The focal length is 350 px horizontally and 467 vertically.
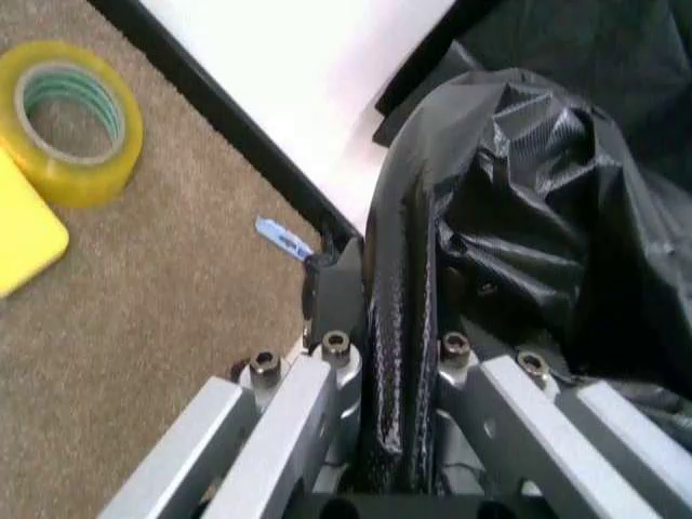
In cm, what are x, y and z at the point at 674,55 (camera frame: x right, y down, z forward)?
(28.4, -13.3, 30.0)

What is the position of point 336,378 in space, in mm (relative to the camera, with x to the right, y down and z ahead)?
(-2, 21, 84)

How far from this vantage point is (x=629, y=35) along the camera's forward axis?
295 millimetres

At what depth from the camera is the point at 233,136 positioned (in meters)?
0.492

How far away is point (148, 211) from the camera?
0.409m

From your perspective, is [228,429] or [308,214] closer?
[228,429]

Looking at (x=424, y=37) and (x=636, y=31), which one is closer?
(x=636, y=31)

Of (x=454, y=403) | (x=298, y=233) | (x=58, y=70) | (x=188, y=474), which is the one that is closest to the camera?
(x=188, y=474)

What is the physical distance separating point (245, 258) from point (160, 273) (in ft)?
0.360

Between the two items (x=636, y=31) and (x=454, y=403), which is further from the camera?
(x=636, y=31)

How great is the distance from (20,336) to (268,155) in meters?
0.311

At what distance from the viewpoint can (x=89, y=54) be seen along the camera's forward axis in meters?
0.366

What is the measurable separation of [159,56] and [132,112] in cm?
9.7

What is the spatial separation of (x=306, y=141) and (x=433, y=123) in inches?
14.77

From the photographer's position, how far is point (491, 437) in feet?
0.245

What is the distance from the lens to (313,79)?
0.419m

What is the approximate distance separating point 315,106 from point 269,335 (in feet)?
0.763

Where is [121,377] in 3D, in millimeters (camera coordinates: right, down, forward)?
(-225, 88, 352)

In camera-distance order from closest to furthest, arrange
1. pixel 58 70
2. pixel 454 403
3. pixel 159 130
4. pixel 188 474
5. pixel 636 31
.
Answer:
pixel 188 474, pixel 454 403, pixel 636 31, pixel 58 70, pixel 159 130

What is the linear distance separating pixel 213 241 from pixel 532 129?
40.3cm

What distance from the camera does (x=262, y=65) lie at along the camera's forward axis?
423 millimetres

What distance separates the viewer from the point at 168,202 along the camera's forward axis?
42.7 cm

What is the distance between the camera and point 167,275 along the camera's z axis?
1.332ft
